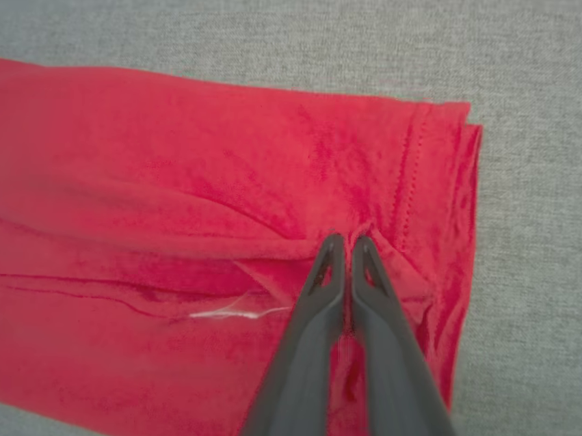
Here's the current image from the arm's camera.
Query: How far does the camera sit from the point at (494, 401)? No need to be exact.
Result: About 4 inches
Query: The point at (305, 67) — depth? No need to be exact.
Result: About 6 inches
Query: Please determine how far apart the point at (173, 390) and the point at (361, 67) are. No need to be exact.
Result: About 6 inches
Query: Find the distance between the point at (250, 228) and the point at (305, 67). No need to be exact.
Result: About 3 inches
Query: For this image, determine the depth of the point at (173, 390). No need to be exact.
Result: About 6 inches
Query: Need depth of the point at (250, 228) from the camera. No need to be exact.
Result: About 5 inches
